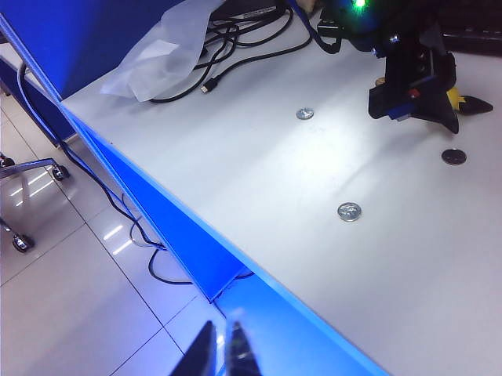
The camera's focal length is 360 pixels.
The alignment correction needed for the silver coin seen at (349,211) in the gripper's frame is 8 centimeters to the right and 9 centimeters down.
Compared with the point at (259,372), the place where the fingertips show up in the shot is higher.
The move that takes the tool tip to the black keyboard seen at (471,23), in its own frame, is 23 centimeters to the right, 3 centimeters up and 35 centimeters forward.
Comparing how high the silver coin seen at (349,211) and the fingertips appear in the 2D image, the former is higher.
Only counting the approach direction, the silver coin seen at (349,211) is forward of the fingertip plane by 18 centimeters.
